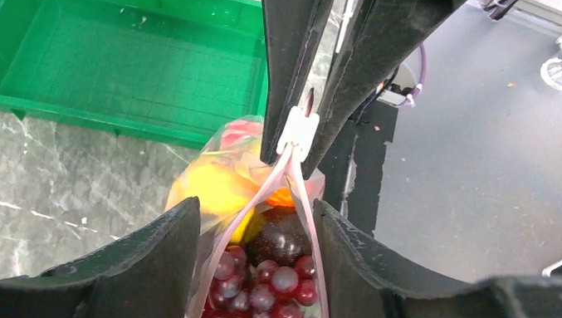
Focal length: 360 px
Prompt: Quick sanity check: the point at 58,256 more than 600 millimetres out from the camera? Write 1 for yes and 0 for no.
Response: 0

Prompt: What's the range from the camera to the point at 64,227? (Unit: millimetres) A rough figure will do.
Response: 428 millimetres

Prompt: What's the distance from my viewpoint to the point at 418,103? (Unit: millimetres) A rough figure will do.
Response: 612 millimetres

